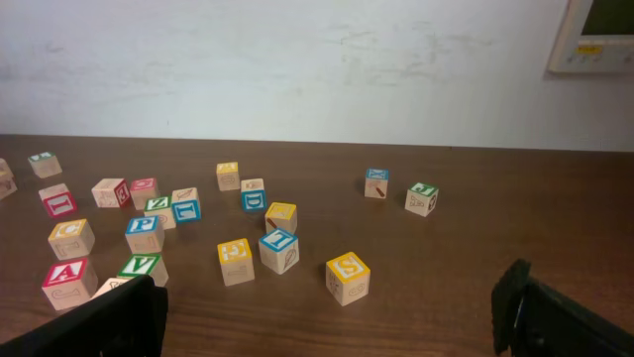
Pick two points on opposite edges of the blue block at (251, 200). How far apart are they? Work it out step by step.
Physical size: about 3.2 cm
Opposite edges: (242, 202), (265, 199)
Size in the image = sqrt((265 - 242)^2 + (202 - 199)^2) = 23 px
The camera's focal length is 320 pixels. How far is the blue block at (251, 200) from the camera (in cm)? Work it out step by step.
Distance = focal length * physical size / size in the image = 320 * 3.2 / 23 = 44.5 cm
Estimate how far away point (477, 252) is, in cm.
36.5
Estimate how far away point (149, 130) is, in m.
0.664
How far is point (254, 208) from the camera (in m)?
0.439
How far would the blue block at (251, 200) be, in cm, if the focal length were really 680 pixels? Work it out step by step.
Distance = focal length * physical size / size in the image = 680 * 3.2 / 23 = 94.6 cm
